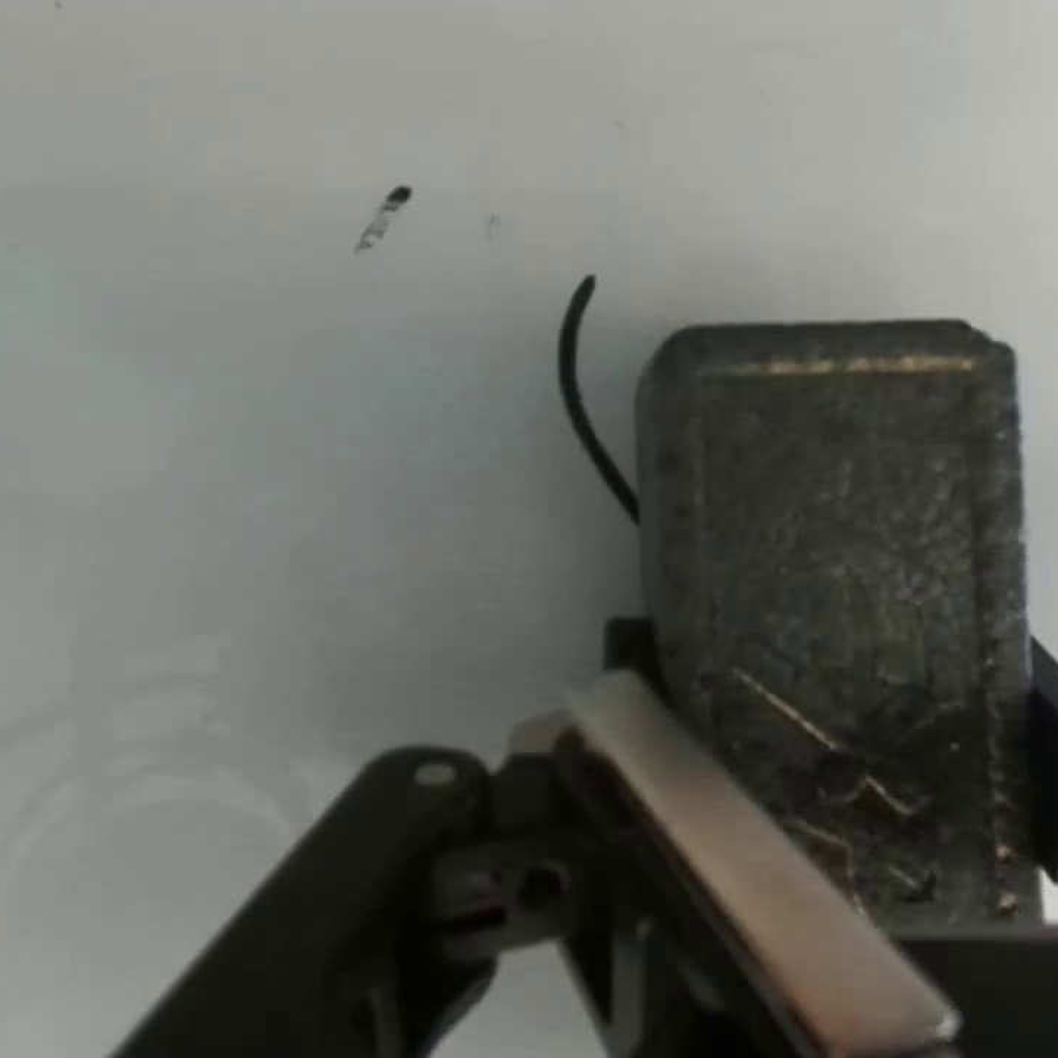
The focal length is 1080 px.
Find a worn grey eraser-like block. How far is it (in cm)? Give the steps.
Pixel: (830, 465)
Edge pixels: (658, 632), (1025, 618)
Size in the image = √((1025 − 658)² + (632 − 618)²) = 367 px
Real size ≈ 4.7 cm
Depth = focal length × real size ÷ size in the image = 1080 × 4.7 ÷ 367 = 13.8 cm
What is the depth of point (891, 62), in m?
0.19
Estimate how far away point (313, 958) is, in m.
0.08
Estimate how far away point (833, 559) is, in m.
0.14
